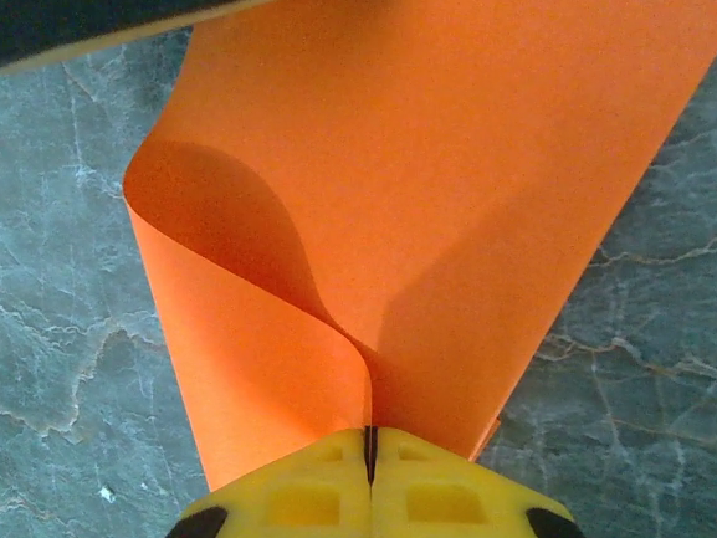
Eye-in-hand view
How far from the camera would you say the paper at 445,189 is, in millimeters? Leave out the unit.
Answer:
81
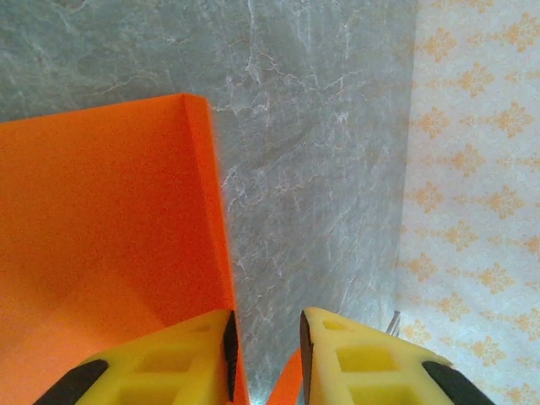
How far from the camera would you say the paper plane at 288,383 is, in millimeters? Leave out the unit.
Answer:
243
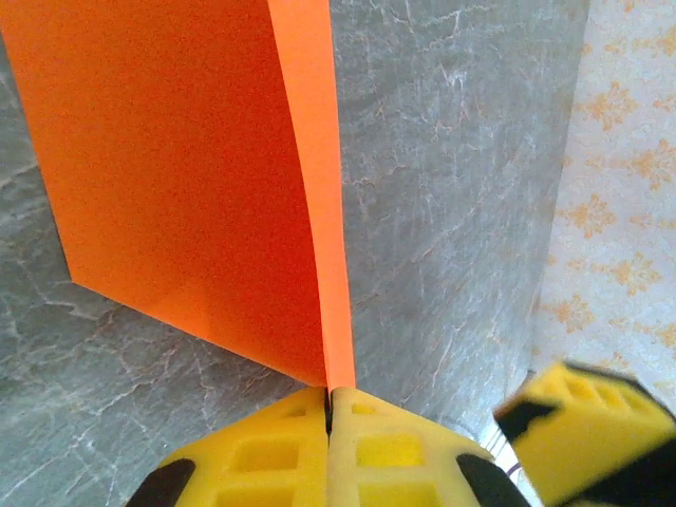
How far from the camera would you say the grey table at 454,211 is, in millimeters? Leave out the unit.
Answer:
264
